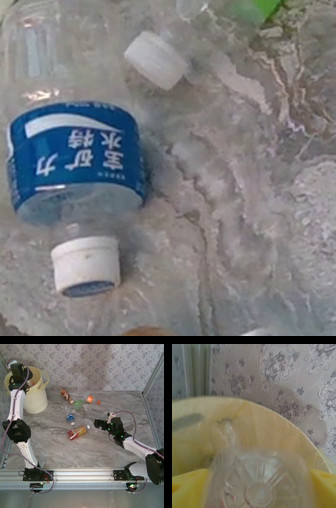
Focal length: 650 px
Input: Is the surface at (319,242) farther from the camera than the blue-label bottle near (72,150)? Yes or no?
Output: No.
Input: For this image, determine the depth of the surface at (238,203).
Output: 31.5cm.
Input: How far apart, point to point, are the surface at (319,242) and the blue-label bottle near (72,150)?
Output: 12.8cm.
